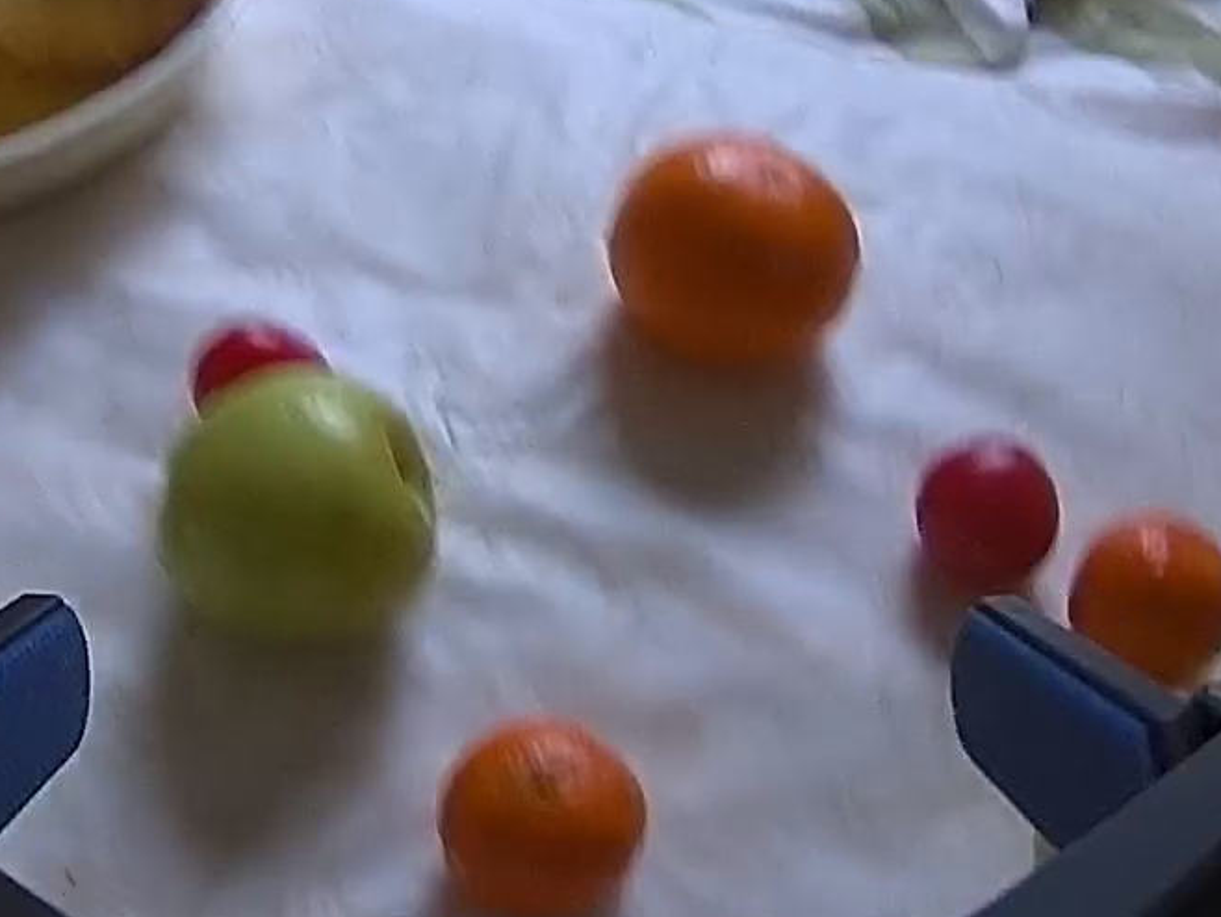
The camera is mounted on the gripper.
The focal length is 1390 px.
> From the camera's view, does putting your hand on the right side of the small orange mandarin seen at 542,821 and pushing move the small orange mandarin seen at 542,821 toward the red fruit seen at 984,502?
no
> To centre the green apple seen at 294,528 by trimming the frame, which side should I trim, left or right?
right
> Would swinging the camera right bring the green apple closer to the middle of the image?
no
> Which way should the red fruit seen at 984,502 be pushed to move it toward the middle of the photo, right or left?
left
